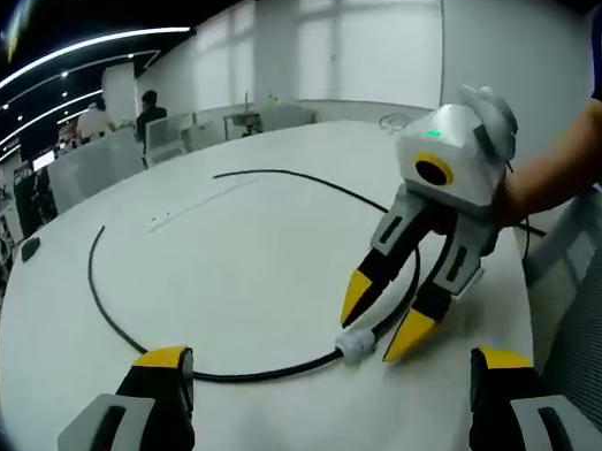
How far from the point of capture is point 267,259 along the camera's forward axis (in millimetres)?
299

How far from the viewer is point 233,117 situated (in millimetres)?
2899

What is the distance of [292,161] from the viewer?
28.06 inches

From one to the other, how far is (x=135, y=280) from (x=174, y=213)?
0.20 m

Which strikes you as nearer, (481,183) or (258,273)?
(481,183)

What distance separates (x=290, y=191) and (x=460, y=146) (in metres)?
0.40

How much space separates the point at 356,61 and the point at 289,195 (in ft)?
7.71

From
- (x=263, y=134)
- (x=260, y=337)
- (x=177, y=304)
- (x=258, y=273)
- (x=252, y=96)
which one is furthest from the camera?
(x=252, y=96)

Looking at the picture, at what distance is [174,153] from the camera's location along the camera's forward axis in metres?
2.51

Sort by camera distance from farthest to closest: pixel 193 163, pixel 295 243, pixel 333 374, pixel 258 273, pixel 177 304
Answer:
pixel 193 163
pixel 295 243
pixel 258 273
pixel 177 304
pixel 333 374

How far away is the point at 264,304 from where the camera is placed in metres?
0.23

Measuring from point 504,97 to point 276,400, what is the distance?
2.48 m

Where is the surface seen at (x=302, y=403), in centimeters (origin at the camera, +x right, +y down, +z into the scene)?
(-0.3, 12.7, 14.2)

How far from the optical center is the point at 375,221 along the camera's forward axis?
1.211 ft

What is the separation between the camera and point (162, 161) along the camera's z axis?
95.39 inches

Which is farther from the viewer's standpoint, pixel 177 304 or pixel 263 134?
pixel 263 134

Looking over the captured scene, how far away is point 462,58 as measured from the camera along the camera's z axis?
1.43 meters

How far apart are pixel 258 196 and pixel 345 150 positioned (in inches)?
19.20

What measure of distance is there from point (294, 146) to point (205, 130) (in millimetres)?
2885

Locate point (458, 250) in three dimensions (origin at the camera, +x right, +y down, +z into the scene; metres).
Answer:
(0.112, 0.016, 0.147)

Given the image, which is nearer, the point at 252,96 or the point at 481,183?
the point at 481,183

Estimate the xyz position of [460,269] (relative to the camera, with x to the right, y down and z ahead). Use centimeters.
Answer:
(11.1, 3.0, 14.1)

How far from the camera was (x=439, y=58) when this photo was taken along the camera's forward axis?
1576 mm
